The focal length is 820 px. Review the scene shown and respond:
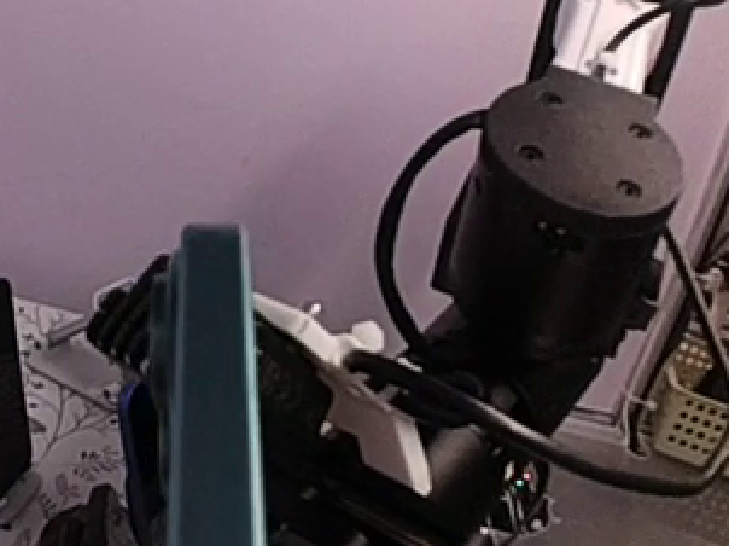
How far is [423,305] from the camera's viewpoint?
881mm

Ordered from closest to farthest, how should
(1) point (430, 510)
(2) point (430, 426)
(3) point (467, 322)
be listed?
(1) point (430, 510) < (2) point (430, 426) < (3) point (467, 322)

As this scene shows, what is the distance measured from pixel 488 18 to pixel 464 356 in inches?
23.26

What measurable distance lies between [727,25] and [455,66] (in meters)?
0.292

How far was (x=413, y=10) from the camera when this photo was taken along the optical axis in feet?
2.509

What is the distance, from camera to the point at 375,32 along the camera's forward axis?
771 mm

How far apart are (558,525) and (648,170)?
56.3 cm

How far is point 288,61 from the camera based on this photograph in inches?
30.74

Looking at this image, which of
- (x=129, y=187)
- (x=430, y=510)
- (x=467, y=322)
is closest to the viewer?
(x=430, y=510)

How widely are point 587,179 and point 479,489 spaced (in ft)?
0.302

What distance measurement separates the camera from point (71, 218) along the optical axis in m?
0.833

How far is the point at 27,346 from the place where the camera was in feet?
2.393

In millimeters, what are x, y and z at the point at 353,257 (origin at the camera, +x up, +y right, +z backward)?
(16, -11, -852)

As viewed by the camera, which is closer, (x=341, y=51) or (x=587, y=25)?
(x=587, y=25)

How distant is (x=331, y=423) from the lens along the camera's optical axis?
0.715 feet

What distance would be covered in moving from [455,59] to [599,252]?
609 millimetres

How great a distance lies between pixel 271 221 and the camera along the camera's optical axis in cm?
83.6

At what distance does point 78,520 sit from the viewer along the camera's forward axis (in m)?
0.525

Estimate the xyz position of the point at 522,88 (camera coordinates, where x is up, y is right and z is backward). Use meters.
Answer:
(0.054, 0.047, -0.237)

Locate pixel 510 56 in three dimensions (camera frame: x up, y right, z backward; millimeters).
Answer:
(208, 146, -780)

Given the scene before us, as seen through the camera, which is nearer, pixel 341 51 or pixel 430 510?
pixel 430 510

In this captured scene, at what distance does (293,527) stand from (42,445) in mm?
473

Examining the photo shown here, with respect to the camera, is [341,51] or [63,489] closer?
[63,489]
